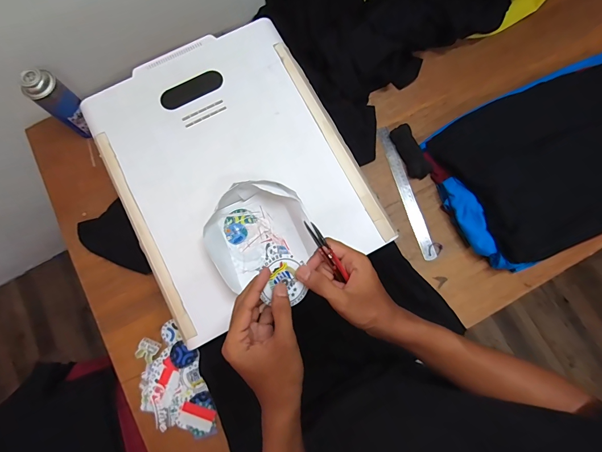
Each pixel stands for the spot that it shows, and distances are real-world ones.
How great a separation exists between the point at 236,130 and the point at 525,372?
0.55 m

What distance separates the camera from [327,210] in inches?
22.71

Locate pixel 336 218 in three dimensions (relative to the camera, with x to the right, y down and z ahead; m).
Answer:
(0.062, -0.013, 0.574)

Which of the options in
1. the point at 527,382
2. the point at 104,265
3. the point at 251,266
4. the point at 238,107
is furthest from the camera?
the point at 104,265

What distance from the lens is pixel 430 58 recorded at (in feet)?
2.67

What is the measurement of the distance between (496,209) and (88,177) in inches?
35.72

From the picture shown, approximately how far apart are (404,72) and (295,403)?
75.8 centimetres

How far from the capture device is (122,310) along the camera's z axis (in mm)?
688

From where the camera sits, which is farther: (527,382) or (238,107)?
(238,107)

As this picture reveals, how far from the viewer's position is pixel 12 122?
1.06 meters

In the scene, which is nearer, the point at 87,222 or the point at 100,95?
the point at 100,95

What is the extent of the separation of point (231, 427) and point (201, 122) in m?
0.59

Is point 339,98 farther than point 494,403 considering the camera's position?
Yes

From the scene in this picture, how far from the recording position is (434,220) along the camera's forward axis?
73.4cm

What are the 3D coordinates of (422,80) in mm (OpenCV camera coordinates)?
(303, -363, 817)

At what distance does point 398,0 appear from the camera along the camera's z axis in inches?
27.25

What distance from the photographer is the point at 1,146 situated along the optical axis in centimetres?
109.6

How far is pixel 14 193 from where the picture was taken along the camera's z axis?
121.6cm

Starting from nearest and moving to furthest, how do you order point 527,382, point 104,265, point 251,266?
point 527,382, point 251,266, point 104,265

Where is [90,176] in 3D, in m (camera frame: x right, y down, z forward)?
(-0.501, -0.117, 0.780)

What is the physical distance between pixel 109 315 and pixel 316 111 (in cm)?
58.8

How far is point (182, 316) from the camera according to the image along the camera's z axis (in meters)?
0.54

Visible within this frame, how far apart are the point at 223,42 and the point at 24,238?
52.15 inches
